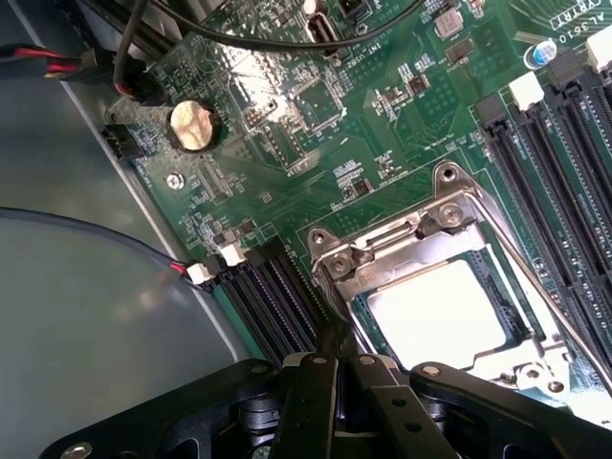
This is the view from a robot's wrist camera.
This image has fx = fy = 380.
Give the depth of the cpu near x=434, y=311 relative to the camera. [centimeters] A rough figure will do. Format: JSON

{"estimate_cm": 15}

If I'm looking through this camera, how far away is the spot at x=598, y=133? [centimeters] A rough figure will do. Format: JSON

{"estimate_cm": 12}

what is distance of the spot at x=432, y=310 to the camera
[centimeters] A rough figure will do. Format: JSON

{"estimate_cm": 15}

Which lies at a shorter distance from the camera: the spot at x=345, y=132 or the spot at x=556, y=130? Format: JSON

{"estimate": "spot at x=556, y=130"}

How far away from the viewer does the spot at x=105, y=55 sit? [centimeters] A rough figure will do. Format: JSON

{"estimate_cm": 13}

Give me the depth of the spot at x=351, y=293. [centimeters] A rough figure will do. Format: JSON

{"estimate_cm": 15}

Depth reading at the spot at x=220, y=48? [centimeters] A rough figure will do. Format: JSON

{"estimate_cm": 15}

